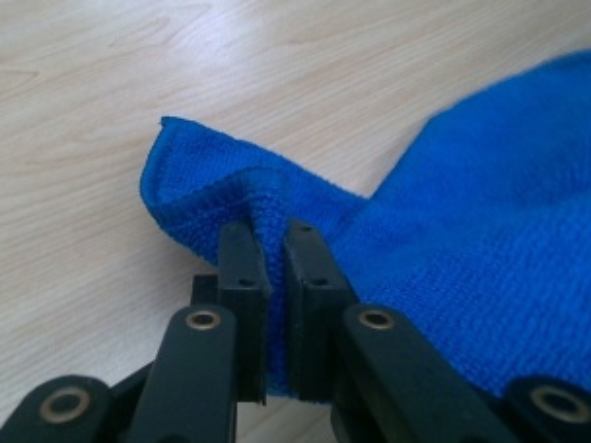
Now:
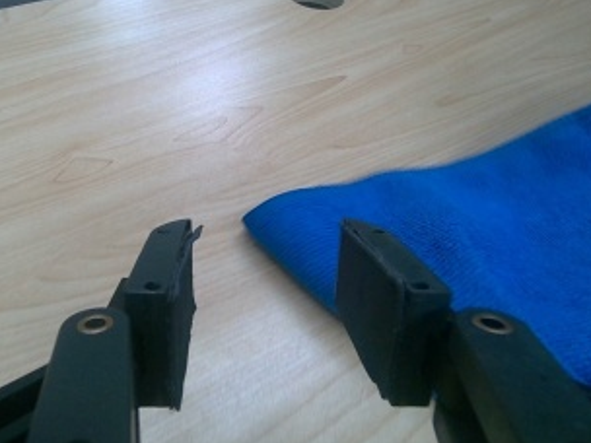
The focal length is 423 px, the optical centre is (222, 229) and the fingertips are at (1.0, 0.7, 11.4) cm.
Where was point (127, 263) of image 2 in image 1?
[49, 178]
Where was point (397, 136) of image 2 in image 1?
[365, 27]
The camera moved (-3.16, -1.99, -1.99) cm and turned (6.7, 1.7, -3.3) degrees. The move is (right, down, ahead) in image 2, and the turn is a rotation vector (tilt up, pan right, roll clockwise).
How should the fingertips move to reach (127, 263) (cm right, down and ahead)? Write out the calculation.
Match in image 1: (49, 178)
Lens distortion: small
Corrected for the turn = (49, 178) rotated by (-6.7, -1.7, 3.3) degrees = (38, 217)
Parallax in x = 38 − 127 = -89 px
Pixels from centre = 38 − 222 = -184 px
Depth = (focal length × move right − pixels from centre × move ahead) ÷ parallax = (423 × (-3.16) − (-184) × (-1.99)) ÷ (-89) = (-1336.68 − 366.16) ÷ (-89) = -1702.84 ÷ (-89) = 19.1 cm
Right of the camera = (x − centre x) × depth ÷ focal length = (127 − 222) × 19.1 ÷ 423 = -4.3 cm
Down from the camera = (y − centre y) × depth ÷ focal length = (263 − 229) × 19.1 ÷ 423 = 1.5 cm
Offset = (right, down, depth) − fingertips = (-4.3, 1.5, 19.1) − (1.0, 0.7, 11.4) = (-5.3, 0.8, 7.7) cm
Would closing now pinch that exact spot? no
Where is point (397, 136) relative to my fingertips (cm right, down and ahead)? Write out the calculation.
Match in image 1: (365, 27)
Lens distortion: small
Corrected for the turn = (365, 27) rotated by (-6.7, -1.7, 3.3) degrees = (354, 94)
Parallax in x = 354 − 397 = -43 px
Pixels from centre = 354 − 222 = 132 px
Depth = (focal length × move right − pixels from centre × move ahead) ÷ parallax = (423 × (-3.16) − 132 × (-1.99)) ÷ (-43) = (-1336.68 − (-262.68)) ÷ (-43) = -1074 ÷ (-43) = 25.0 cm
Right of the camera = (x − centre x) × depth ÷ focal length = (397 − 222) × 25.0 ÷ 423 = 10.3 cm
Down from the camera = (y − centre y) × depth ÷ focal length = (136 − 229) × 25.0 ÷ 423 = -5.5 cm
Offset = (right, down, depth) − fingertips = (10.3, -5.5, 25.0) − (1.0, 0.7, 11.4) = (9.3, -6.2, 13.6) cm
Would closing now pinch that exact spot? no
